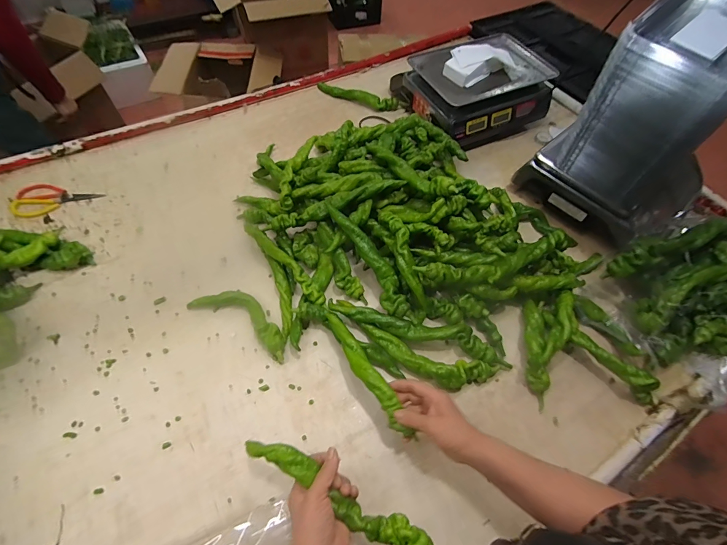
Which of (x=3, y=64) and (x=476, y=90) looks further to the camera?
(x=3, y=64)

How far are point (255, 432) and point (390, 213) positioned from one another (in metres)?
0.460

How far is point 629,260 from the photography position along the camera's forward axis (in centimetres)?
65.3

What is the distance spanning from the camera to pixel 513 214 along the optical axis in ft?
2.564

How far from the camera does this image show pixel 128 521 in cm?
49.5

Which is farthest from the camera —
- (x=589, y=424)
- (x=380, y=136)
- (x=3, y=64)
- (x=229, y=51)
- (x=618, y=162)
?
(x=229, y=51)

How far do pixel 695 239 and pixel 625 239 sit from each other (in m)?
0.123

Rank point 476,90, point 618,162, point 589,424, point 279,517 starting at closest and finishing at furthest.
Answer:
point 279,517 < point 589,424 < point 618,162 < point 476,90

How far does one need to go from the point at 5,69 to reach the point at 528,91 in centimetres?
158.3

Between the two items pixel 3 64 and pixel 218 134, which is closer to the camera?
pixel 218 134

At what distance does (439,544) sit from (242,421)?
34.8cm

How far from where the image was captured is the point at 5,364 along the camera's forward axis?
1.925 feet

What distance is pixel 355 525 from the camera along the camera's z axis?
0.420 metres

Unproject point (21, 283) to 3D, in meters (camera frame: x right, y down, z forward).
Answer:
(-0.651, 0.020, 0.662)

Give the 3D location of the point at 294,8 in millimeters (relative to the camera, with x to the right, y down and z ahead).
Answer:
(-405, -1547, 2040)

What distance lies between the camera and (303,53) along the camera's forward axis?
7.515 feet

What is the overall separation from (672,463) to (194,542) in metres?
1.639

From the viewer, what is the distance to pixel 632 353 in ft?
2.002

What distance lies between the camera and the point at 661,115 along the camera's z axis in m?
0.536

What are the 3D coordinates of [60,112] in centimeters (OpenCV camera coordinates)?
(-109.9, -58.3, 126.2)

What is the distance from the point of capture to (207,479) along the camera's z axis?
20.62 inches

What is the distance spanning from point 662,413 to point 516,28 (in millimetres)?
1347

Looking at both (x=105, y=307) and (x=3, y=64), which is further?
(x=3, y=64)
